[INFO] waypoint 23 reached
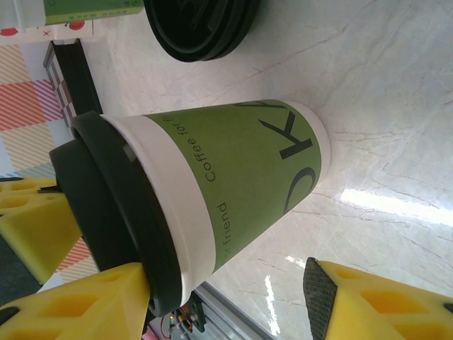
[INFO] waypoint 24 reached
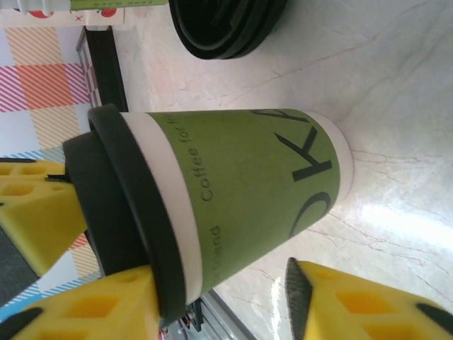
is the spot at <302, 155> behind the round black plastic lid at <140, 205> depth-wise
Yes
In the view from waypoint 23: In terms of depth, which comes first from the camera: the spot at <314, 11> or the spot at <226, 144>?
spot at <226, 144>
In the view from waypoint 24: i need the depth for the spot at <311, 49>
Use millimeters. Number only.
144
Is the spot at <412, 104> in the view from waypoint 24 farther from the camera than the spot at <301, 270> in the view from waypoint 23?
No
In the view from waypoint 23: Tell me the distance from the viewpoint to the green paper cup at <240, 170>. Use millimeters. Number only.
108
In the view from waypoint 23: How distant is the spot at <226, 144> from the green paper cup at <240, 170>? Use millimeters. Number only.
12
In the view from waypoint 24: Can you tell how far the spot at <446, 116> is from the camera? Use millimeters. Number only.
101
